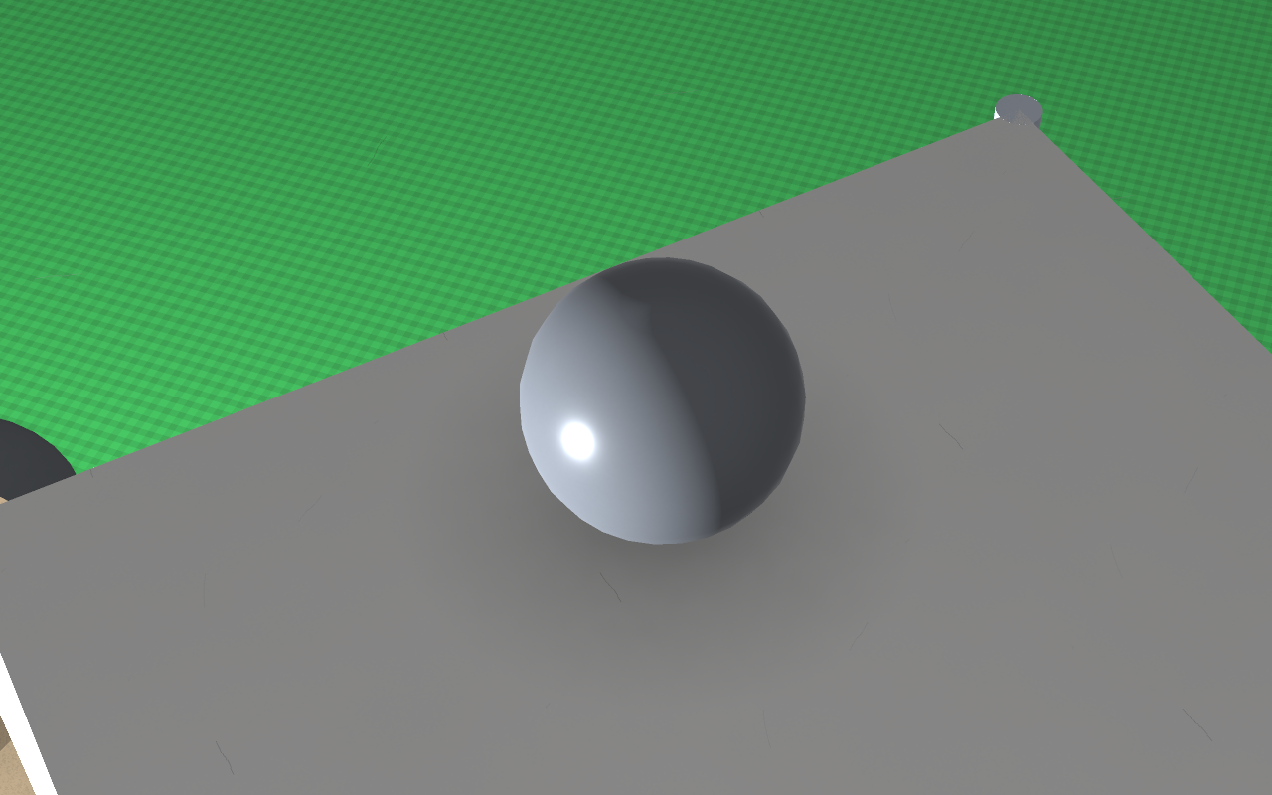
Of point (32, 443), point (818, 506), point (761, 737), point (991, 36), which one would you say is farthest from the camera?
point (991, 36)

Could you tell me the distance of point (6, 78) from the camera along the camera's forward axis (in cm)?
146.5

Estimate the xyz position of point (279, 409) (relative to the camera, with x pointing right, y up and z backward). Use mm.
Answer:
(-91, -3, -520)

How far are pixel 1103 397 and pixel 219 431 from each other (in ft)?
0.74

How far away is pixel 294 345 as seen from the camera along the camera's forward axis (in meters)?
1.28

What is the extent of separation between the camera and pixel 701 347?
44.5cm

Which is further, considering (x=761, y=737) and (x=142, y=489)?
(x=142, y=489)

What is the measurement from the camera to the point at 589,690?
462mm

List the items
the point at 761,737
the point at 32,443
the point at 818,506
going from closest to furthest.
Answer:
the point at 761,737 < the point at 818,506 < the point at 32,443

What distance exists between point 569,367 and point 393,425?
0.268 ft

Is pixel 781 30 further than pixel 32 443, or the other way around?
pixel 781 30

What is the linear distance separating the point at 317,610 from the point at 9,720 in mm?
125

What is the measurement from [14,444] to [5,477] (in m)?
0.02

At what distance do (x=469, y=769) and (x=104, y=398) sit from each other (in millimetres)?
863

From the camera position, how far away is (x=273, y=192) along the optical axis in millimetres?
1380

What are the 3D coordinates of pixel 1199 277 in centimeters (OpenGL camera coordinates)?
(36.5, 7.8, -131.6)

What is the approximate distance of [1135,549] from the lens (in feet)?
1.60

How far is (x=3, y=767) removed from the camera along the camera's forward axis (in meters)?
1.08

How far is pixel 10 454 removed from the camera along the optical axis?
120.9 centimetres

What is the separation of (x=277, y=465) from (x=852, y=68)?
101.8 centimetres

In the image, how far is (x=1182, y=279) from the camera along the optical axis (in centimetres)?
54.7

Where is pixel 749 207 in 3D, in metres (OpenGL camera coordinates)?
(0.076, 0.128, -1.365)

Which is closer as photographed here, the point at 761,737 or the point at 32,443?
the point at 761,737
